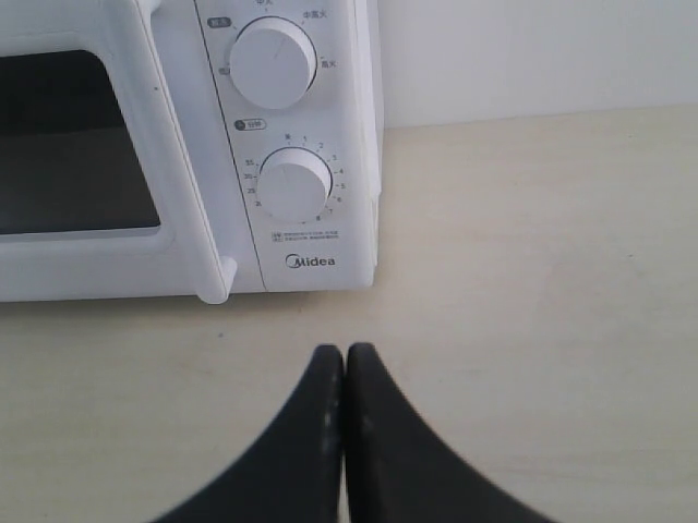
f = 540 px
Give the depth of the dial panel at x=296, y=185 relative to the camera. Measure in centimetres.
Approximately 32.7 cm.
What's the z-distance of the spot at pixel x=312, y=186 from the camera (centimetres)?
32.7 cm, roughly.
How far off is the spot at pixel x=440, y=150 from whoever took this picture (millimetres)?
Roughly 616 mm.
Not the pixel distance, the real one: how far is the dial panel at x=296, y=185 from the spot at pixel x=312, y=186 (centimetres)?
roughly 1.0 cm
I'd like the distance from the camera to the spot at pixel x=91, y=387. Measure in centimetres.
Approximately 36.8 cm.
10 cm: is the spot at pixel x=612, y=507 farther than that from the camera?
Yes.
